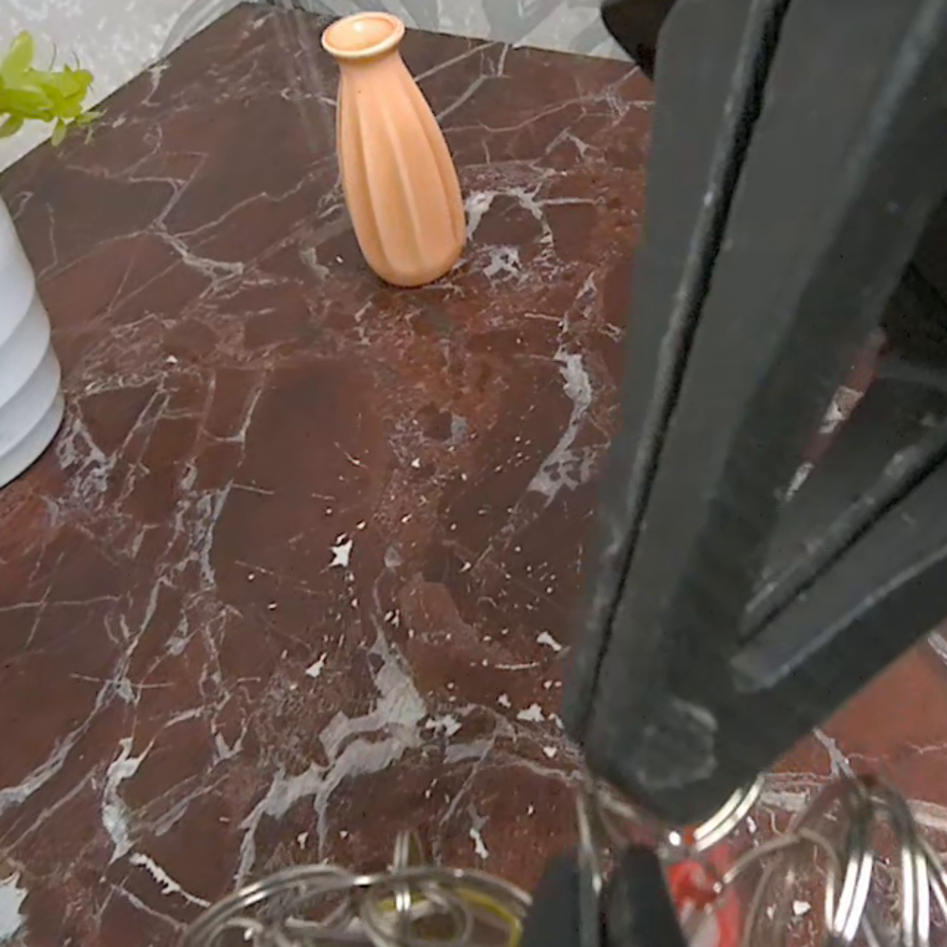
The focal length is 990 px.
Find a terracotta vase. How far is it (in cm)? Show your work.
Pixel: (389, 137)
Edges: (349, 16), (429, 281)
Span in the image = √((429 - 349)² + (281 - 16)²) = 277 px
True span ≈ 13.0 cm
Distance = focal length × true span / span in the image = 990 × 13.0 / 277 = 46.5 cm
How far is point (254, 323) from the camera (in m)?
0.53
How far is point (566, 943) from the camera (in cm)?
7.9
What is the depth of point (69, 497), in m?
0.45
